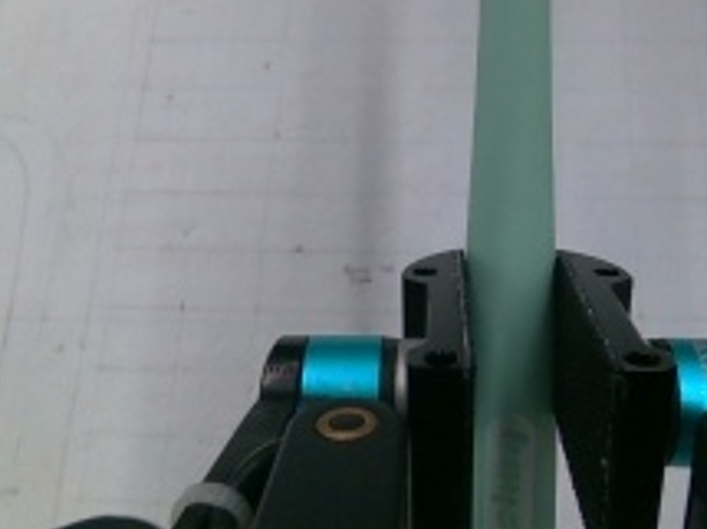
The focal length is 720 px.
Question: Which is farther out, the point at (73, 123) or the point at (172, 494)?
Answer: The point at (73, 123)

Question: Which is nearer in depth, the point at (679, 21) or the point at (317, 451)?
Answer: The point at (317, 451)

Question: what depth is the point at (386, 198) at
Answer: 23 centimeters

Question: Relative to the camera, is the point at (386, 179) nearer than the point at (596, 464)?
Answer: No

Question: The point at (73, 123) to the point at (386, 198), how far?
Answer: 11 centimeters

